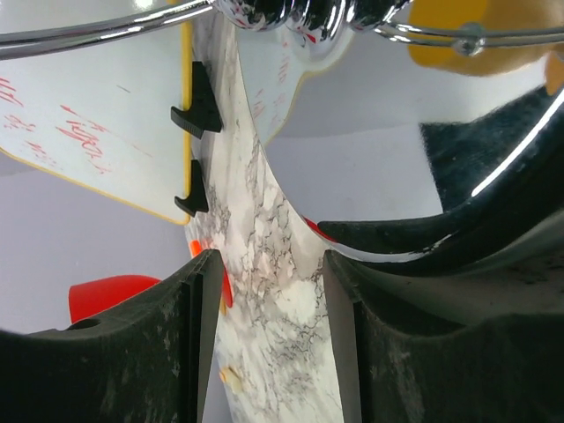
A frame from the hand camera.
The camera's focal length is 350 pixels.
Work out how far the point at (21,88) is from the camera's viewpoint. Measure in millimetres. 323 millimetres
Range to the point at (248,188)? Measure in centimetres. 24.9 centimetres
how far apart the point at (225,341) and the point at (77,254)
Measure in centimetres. 46.9 centimetres
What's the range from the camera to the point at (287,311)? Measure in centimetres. 22.8 centimetres
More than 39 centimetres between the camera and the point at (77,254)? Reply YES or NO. YES
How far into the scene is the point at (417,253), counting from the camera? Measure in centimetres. 9.0 centimetres
